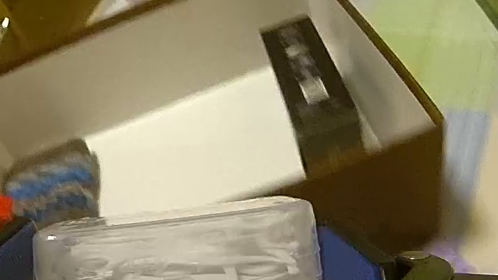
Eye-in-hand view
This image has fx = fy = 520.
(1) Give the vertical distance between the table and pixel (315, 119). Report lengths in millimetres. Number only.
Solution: 81
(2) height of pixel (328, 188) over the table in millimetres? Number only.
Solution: 104
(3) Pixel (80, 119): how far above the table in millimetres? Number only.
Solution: 31
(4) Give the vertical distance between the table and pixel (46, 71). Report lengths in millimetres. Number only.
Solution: 94
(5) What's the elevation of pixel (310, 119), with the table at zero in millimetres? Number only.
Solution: 81
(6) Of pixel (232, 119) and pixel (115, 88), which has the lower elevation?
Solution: pixel (232, 119)
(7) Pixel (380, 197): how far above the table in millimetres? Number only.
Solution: 79
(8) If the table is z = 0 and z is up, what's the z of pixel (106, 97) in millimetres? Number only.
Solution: 43
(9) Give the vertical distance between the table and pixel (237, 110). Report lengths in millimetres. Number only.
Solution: 0
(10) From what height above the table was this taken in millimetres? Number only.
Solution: 320
